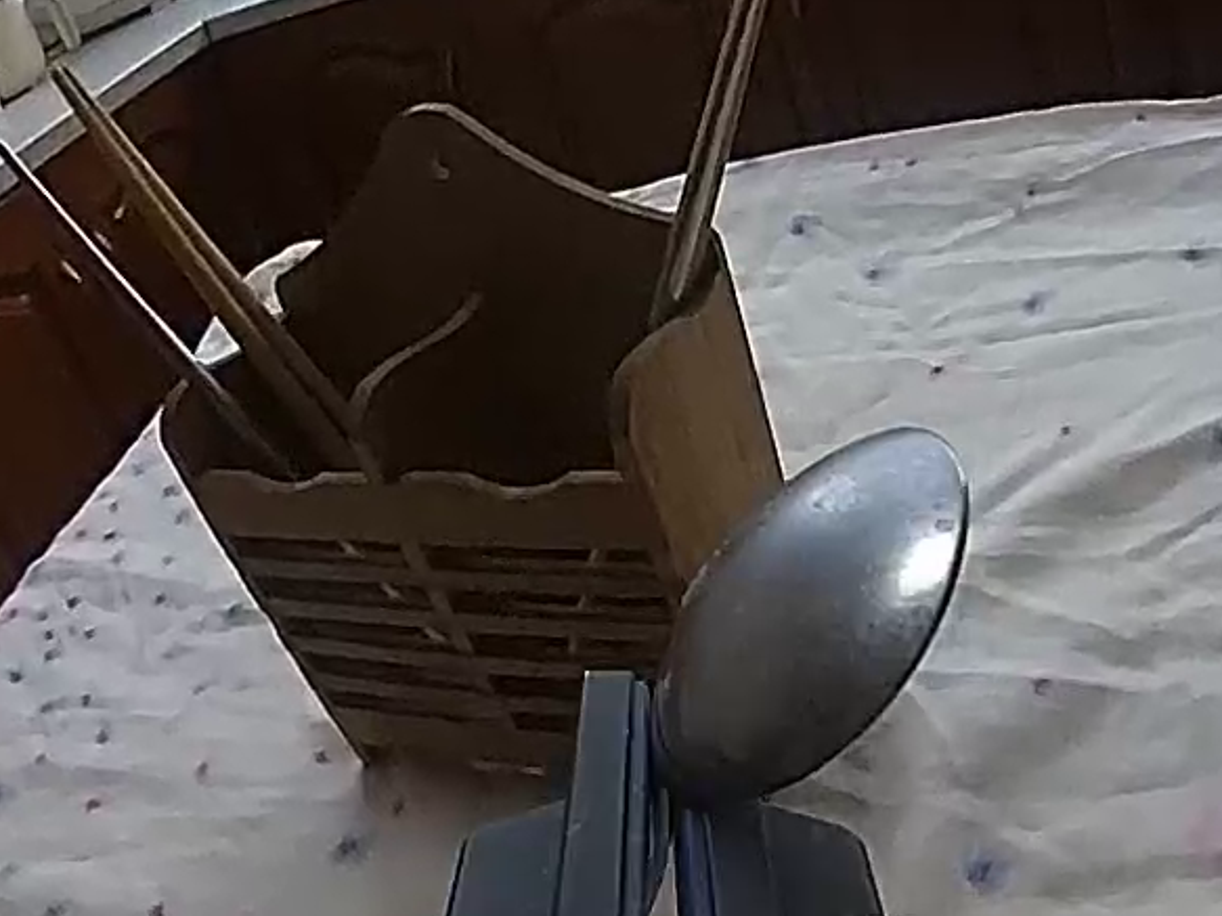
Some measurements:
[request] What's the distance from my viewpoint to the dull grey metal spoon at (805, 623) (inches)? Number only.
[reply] 4.1
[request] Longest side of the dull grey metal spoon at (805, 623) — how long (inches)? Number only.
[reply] 1.5
